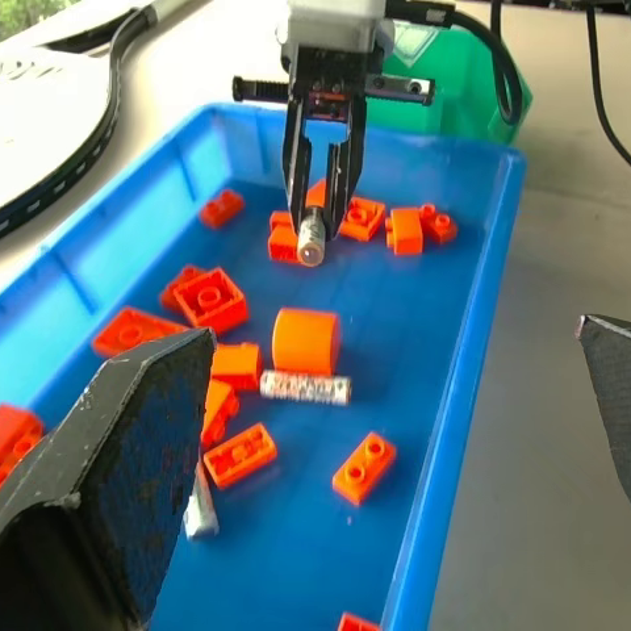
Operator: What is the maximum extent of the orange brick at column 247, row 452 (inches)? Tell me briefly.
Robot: around 1.2 inches
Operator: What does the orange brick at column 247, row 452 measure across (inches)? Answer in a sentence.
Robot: I'd estimate 0.7 inches.
